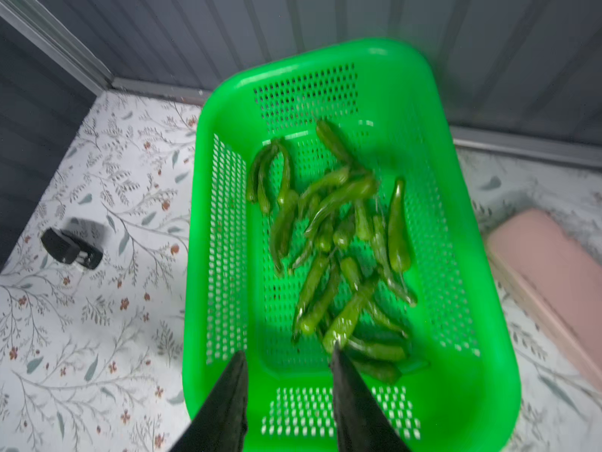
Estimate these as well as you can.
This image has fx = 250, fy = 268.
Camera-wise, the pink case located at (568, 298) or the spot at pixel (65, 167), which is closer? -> pink case located at (568, 298)
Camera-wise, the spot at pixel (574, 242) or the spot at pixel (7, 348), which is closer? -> spot at pixel (574, 242)
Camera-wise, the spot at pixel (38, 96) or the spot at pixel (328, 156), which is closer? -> spot at pixel (328, 156)
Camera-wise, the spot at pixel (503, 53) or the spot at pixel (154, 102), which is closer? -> spot at pixel (503, 53)
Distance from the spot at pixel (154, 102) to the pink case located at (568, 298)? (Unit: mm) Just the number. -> 633
